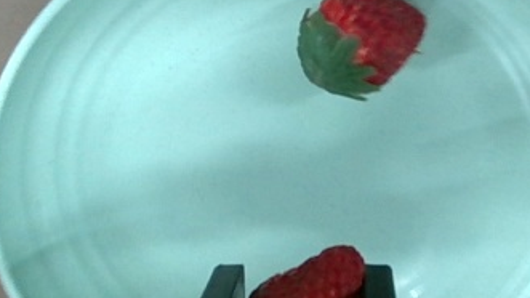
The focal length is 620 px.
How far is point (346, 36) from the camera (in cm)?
16.3
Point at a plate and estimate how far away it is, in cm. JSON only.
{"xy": [162, 146], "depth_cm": 20.3}
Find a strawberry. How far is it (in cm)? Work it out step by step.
Pixel: (364, 31)
Edge pixels: (304, 14), (403, 64)
Apparent size = √((403 - 304)² + (64 - 14)²) = 111 px
Physical size ≈ 3.0 cm
Distance from the camera = focal length · physical size / apparent size = 620 · 3.0 / 111 = 16.8 cm
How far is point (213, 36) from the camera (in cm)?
19.1
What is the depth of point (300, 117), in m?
0.20
